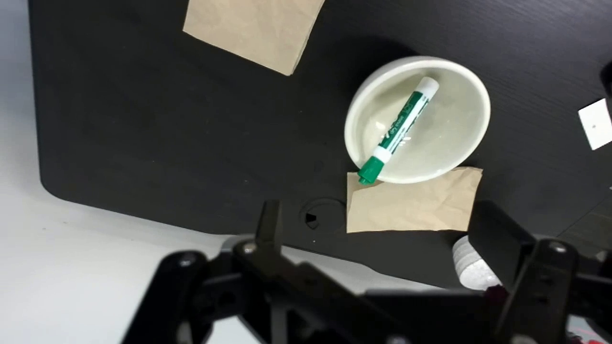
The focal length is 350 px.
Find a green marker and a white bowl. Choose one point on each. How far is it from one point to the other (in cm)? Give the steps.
Green marker: pixel (426, 90), depth ≈ 32.2 cm
White bowl: pixel (445, 135), depth ≈ 35.3 cm
Offset in the image plane ≈ 4.8 cm
Depth offset = 35.3 - 32.2 = 3.1 cm
Distance = sqrt(offset in the image plane^2 + depth offset^2) = sqrt(4.8^2 + 3.1^2) = 5.7 cm
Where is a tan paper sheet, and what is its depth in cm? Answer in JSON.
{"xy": [260, 29], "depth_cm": 31.4}
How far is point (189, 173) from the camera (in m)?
0.415
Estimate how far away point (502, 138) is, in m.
0.402
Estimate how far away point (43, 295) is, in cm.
54.5
